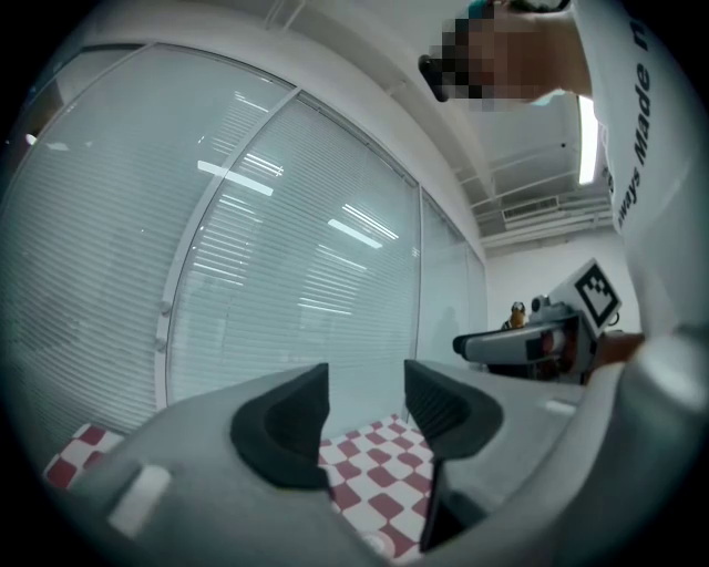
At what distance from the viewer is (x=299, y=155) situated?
25.88 inches

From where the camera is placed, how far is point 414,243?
117.9cm

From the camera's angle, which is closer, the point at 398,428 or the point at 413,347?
the point at 398,428

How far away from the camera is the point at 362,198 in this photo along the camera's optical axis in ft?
2.928

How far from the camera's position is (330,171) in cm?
76.8

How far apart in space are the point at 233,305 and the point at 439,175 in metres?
2.416

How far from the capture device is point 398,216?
1090mm

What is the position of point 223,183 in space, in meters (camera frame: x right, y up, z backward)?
(-0.490, 0.352, -0.441)

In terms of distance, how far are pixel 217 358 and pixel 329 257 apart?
0.556m

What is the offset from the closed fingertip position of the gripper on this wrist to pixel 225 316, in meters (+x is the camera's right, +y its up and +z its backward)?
(-0.430, -0.052, -0.321)

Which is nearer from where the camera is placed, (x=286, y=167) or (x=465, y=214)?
(x=286, y=167)

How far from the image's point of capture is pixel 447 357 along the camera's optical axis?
1.349m

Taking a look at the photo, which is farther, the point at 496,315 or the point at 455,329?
the point at 496,315

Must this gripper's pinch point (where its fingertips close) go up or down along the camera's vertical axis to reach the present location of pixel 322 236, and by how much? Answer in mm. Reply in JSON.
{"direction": "up", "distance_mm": 253}

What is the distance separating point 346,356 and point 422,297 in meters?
0.714

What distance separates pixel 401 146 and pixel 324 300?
1573 millimetres

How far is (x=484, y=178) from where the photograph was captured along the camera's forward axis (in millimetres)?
2107

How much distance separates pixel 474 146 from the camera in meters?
1.703

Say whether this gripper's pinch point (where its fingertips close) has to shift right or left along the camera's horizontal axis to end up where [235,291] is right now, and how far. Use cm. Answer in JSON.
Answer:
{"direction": "left", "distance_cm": 41.0}

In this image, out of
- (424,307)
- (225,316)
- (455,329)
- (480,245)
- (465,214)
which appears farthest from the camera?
(480,245)

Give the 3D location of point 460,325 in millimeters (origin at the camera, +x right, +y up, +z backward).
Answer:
(1068, -462, -1625)

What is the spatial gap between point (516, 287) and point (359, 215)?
342.0 cm

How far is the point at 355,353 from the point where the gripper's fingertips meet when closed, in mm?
678

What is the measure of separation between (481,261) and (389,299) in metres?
2.700

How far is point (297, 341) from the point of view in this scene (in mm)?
573

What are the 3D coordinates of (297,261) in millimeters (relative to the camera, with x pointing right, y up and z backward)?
(-244, 79, -614)

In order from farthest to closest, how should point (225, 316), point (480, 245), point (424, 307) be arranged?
point (480, 245)
point (424, 307)
point (225, 316)
